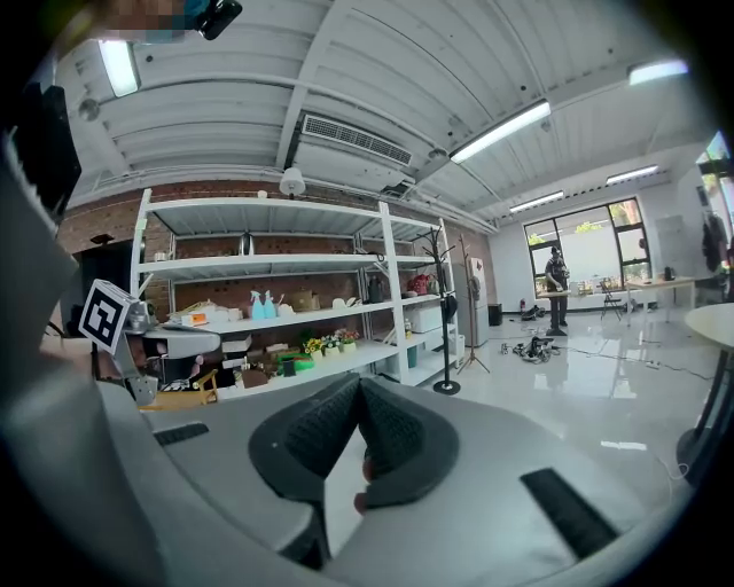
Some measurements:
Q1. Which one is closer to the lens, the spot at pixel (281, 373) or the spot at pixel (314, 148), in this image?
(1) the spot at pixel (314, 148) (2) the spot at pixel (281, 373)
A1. 2

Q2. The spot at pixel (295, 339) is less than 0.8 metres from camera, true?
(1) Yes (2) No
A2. 2

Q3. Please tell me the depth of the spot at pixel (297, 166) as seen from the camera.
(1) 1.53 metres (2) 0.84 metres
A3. 1

